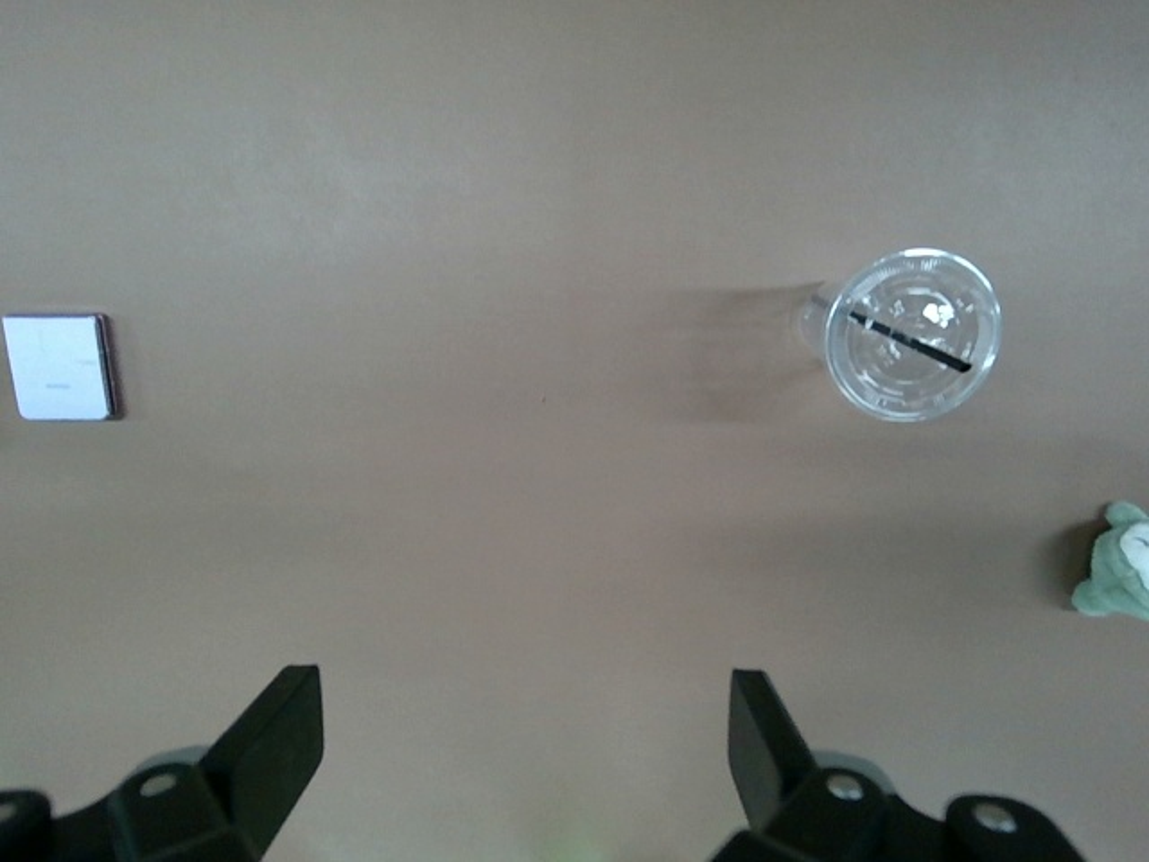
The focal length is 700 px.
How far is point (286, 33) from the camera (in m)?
0.51
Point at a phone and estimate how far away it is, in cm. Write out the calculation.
Location: (58, 369)
Opposite edges: (55, 315), (66, 420)
Size in pixels = √((66 − 55)² + (420 − 315)²) = 106 px
Physical size ≈ 8.6 cm
Depth = focal length × physical size / size in pixels = 700 × 8.6 / 106 = 56.8 cm
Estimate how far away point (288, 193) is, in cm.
53.3
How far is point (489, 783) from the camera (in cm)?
64.7
